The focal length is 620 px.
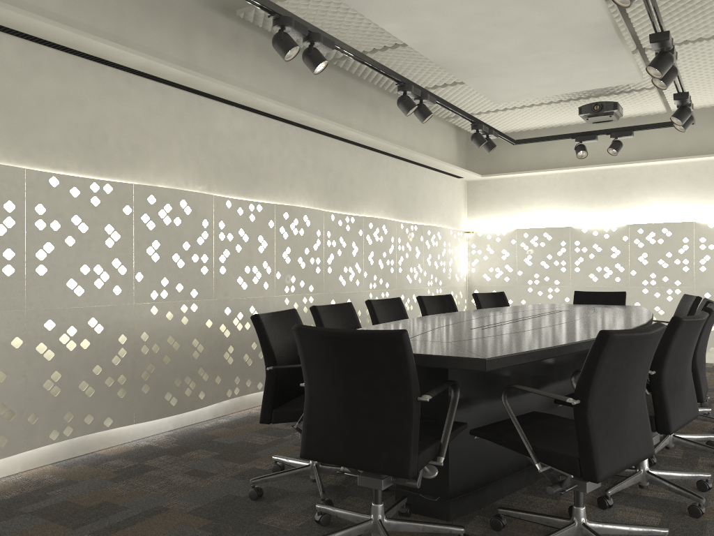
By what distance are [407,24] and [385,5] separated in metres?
0.26

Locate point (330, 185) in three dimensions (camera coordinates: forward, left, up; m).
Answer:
(5.06, 0.21, 0.68)

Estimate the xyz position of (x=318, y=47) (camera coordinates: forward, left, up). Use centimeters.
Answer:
(300, 19, 107)

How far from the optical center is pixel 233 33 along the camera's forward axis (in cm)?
411

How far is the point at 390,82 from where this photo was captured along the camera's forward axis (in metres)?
5.14

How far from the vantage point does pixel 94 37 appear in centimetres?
291

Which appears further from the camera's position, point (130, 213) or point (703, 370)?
point (130, 213)

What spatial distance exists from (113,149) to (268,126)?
1327mm

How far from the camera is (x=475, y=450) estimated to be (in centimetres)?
240

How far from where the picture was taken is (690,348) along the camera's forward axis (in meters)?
2.44

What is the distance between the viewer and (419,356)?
79.9 inches

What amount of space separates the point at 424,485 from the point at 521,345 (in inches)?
25.5

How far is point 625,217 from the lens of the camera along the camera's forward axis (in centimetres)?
659

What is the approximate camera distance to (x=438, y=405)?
7.60 ft

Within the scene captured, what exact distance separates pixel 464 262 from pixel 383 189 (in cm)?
193

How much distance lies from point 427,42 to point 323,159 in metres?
1.82

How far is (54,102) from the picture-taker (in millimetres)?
3033

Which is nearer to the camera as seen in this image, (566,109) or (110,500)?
(110,500)

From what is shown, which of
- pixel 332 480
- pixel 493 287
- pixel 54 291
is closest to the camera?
pixel 332 480

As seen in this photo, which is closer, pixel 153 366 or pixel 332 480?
pixel 332 480

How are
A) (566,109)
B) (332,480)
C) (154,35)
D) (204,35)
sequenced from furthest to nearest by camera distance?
(566,109)
(204,35)
(154,35)
(332,480)

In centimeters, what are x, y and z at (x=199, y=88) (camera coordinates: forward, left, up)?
(368, 93, 107)

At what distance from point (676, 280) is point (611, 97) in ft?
6.57
